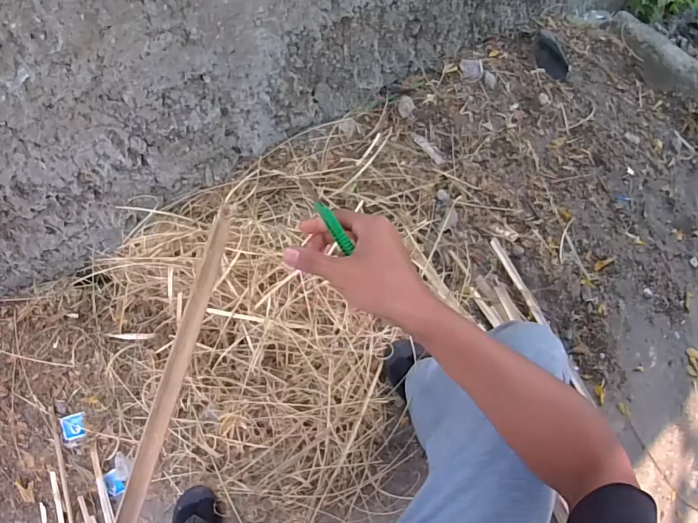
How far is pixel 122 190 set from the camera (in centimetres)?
96.3

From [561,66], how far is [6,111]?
5.147ft

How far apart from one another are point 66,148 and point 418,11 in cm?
97.1

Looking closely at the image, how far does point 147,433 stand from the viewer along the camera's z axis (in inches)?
14.27

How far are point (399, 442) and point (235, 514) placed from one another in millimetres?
345

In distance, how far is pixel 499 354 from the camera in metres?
0.368

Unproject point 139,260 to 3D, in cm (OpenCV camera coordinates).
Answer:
(-44.8, 0.3, 90.5)

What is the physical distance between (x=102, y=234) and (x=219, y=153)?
1.194 feet

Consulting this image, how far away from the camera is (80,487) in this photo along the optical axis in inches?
31.31

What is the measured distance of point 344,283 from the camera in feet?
1.293

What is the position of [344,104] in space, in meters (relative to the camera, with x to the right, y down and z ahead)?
(0.003, -0.422, 1.190)

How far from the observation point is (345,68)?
3.626 ft

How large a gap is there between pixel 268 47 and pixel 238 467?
899mm

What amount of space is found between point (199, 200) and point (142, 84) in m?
0.350

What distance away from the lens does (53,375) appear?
0.882 m

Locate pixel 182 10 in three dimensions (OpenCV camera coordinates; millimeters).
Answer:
(-297, -491, 744)

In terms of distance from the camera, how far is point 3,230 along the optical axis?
828 mm

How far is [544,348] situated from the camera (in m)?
0.432
